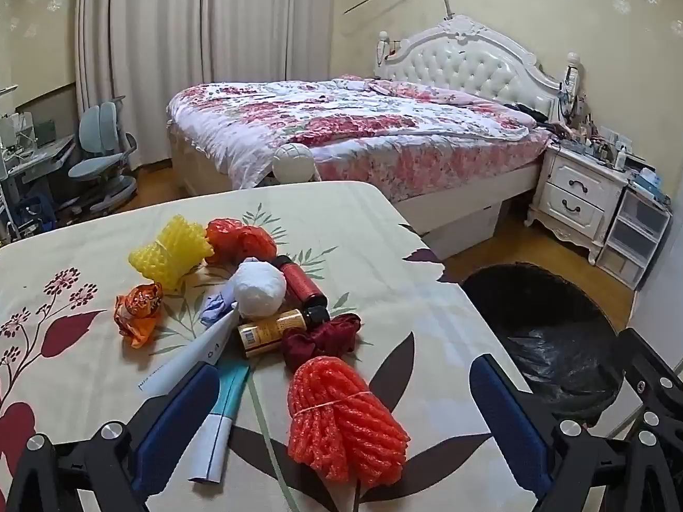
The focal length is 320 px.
1. If the white tube near (207,347) were pushed directly away from the centre of the photo, which way would it move in the image, left or right?
[A] right [B] left
[B]
2. If only the right half of the picture were kept, would the white tube near (207,347) be cropped out?
[A] yes [B] no
[A]
